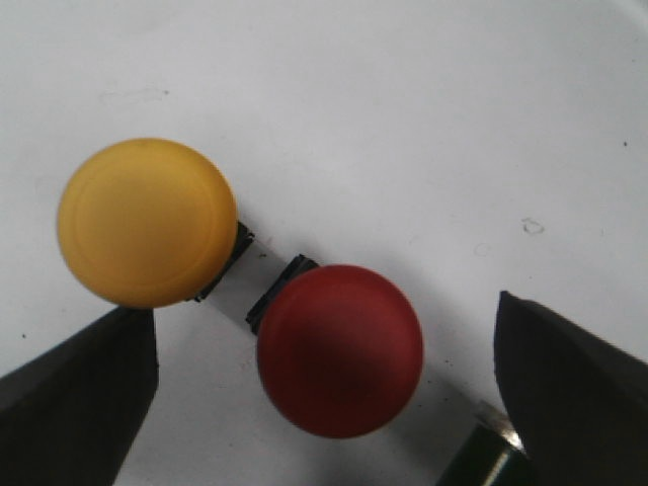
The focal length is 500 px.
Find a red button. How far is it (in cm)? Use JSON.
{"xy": [340, 350], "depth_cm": 11.1}
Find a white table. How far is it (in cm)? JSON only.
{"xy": [405, 122], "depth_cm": 19.9}
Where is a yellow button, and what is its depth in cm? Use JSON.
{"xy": [148, 222], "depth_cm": 10.9}
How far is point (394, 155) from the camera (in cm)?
19.6
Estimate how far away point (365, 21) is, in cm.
20.1
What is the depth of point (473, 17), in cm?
20.7
